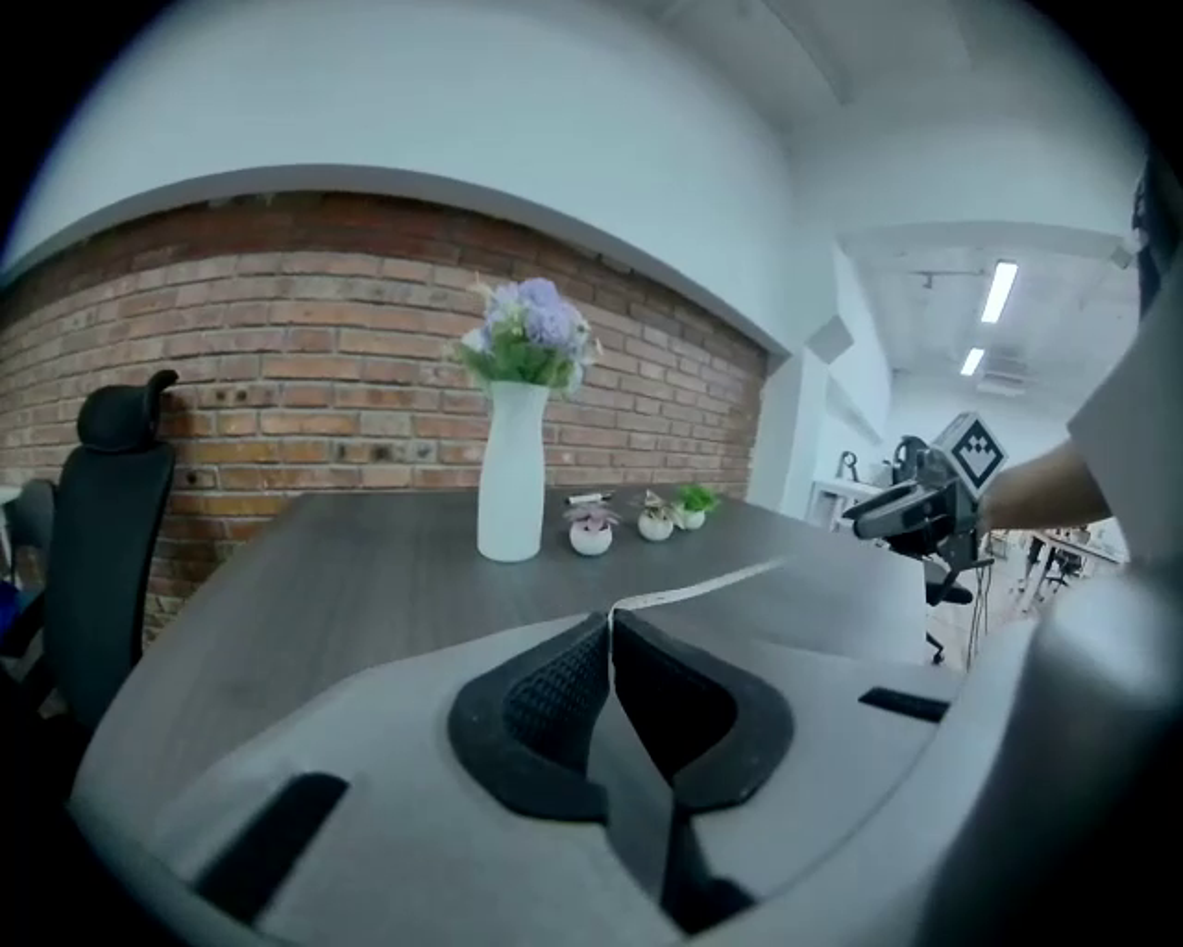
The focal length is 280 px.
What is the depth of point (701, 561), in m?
0.426
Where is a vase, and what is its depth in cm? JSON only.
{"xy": [514, 468], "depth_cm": 34.4}
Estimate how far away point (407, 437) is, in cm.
54.9
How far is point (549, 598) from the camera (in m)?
0.297
